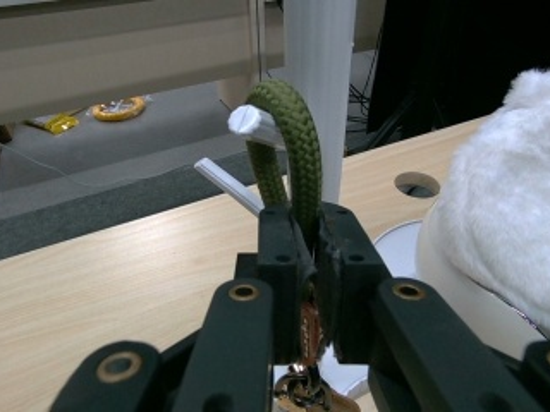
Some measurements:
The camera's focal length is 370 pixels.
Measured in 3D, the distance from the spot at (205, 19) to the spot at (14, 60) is 0.69 meters.
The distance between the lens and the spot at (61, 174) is 1.69 meters.
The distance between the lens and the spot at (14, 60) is 1.23 meters.
